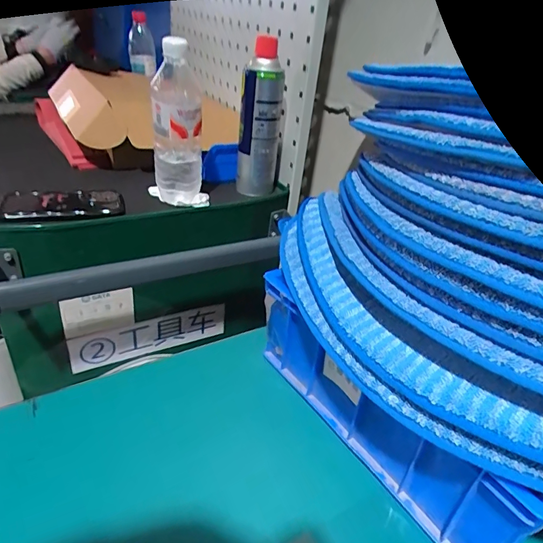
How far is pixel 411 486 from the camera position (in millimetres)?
404

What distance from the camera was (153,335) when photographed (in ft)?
2.365

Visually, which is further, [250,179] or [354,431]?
[250,179]

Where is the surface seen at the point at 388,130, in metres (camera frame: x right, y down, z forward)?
(0.116, -0.140, 0.417)

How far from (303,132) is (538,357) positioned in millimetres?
518

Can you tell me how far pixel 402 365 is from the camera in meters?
0.340

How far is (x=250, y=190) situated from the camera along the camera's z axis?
70.7cm

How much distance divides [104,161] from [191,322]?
12.67 inches

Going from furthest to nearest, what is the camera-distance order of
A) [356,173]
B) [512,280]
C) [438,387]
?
1. [356,173]
2. [438,387]
3. [512,280]

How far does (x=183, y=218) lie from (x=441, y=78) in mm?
398

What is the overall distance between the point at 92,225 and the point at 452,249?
0.451m

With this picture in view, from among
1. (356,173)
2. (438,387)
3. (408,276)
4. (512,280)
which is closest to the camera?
(512,280)

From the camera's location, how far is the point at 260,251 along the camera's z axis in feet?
2.125

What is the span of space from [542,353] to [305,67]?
0.524 meters

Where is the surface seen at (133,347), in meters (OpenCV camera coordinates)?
(-0.234, 0.129, 0.712)

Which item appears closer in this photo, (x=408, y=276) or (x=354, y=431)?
(x=408, y=276)

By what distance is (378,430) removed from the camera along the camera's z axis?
0.425m

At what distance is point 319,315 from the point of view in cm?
42.4

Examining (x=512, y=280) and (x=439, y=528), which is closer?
(x=512, y=280)

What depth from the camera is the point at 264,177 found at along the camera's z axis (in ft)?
2.300

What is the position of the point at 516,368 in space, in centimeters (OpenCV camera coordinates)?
(16.4, 6.5, 28.2)

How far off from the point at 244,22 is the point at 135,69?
0.412m

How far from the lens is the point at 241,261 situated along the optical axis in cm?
64.6
